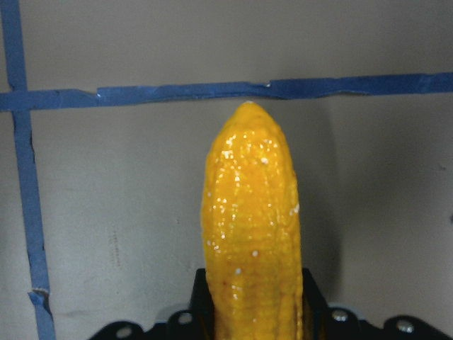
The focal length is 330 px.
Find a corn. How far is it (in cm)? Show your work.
Pixel: (250, 197)
Endpoints: (202, 223), (299, 219)
Size in the image = √((299 − 202)² + (223 − 219)²) = 97 px
True size ≈ 3.9 cm
Distance from the camera = focal length × true size ÷ size in the image = 330 × 3.9 ÷ 97 = 13.3 cm
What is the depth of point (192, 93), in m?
0.17
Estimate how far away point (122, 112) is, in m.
0.17
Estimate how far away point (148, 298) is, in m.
0.18
